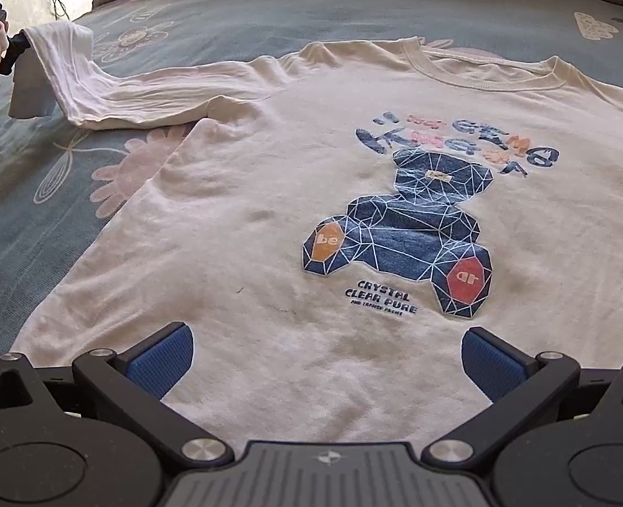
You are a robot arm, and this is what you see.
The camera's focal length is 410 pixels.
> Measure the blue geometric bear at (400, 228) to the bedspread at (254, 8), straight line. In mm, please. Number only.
582
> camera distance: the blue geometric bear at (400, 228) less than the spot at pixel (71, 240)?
yes
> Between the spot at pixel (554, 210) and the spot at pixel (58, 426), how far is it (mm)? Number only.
260
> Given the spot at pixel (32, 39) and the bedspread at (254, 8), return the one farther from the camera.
bedspread at (254, 8)
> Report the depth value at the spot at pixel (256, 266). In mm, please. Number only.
237
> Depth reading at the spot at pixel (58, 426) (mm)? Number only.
58
